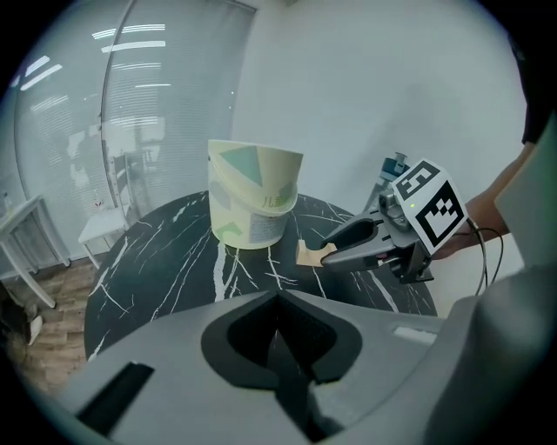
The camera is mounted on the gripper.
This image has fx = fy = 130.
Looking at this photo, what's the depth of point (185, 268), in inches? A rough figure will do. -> about 7 inches
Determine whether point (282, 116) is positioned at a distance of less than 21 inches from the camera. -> no
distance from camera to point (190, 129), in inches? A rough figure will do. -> about 32 inches
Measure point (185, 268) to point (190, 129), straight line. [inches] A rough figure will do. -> about 47 inches
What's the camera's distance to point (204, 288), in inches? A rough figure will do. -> about 7 inches
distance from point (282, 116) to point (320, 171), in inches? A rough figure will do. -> about 19 inches
